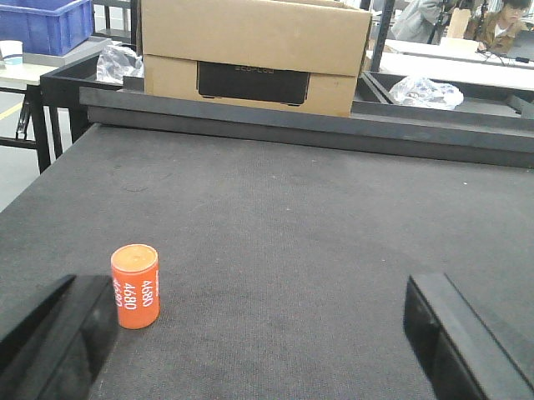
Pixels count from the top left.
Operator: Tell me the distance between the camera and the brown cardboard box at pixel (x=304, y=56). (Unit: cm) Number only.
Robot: 87.8
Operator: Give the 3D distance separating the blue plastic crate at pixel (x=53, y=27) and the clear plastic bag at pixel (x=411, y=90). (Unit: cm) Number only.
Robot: 134.6
